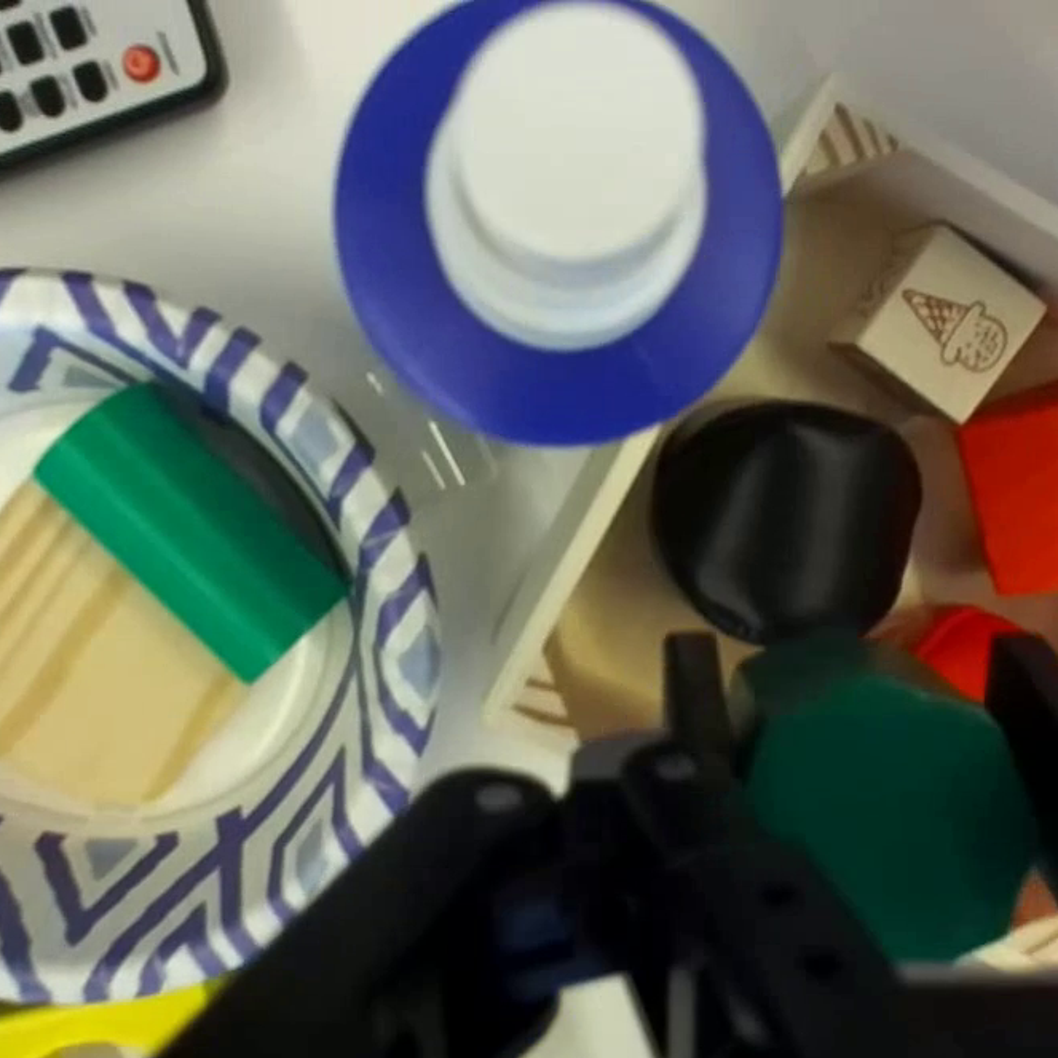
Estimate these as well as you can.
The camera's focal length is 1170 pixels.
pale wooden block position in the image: column 86, row 655
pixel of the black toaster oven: Not in the image.
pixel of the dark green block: column 892, row 798
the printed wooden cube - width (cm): 3.2
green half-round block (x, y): column 187, row 536
